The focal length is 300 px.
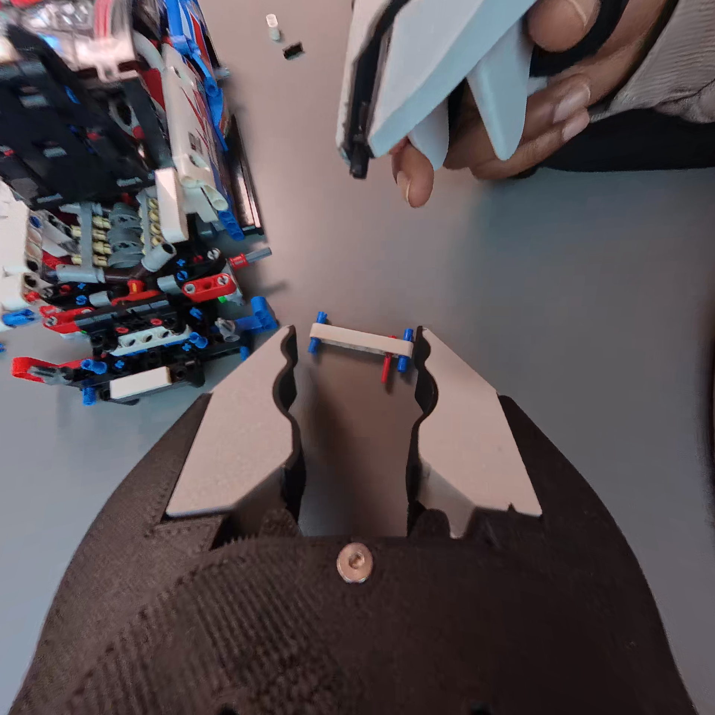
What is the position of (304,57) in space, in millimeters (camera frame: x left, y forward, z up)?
(41, 234, 234)

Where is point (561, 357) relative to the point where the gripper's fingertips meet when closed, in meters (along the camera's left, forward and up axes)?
(-0.110, 0.009, -0.015)

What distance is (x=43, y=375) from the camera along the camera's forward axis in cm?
13.1

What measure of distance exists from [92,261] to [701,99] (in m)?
0.31

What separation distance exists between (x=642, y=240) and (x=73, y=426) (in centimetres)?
33.7

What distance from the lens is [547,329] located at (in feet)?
0.55

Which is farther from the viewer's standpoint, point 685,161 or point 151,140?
point 685,161

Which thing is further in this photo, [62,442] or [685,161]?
[685,161]

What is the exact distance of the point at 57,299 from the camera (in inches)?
5.70

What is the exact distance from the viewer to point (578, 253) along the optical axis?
0.18m

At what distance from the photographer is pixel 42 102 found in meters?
0.11

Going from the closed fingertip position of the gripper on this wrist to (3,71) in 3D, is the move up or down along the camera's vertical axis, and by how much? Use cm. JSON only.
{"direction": "up", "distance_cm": 7.8}

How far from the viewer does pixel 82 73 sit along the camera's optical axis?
0.13 m

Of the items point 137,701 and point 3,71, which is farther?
point 3,71

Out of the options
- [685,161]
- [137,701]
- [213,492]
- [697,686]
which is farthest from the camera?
[685,161]

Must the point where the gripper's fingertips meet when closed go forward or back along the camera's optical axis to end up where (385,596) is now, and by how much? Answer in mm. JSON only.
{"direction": "back", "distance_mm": 106}

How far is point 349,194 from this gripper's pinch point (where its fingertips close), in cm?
10.1

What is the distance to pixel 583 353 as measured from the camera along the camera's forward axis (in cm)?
16.2

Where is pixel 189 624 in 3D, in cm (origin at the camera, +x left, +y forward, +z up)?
(2.4, 4.3, -3.8)

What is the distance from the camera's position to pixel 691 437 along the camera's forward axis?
0.487 feet

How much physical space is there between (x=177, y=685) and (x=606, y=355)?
0.20 m

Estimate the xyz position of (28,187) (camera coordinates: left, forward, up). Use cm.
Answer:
(13.9, 12.7, 7.2)

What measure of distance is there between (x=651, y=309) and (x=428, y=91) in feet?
0.59

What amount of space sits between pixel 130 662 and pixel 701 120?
1.020ft

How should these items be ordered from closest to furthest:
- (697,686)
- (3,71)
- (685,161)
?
(3,71) → (697,686) → (685,161)

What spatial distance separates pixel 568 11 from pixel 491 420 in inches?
4.47

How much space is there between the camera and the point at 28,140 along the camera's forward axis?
11.4 centimetres
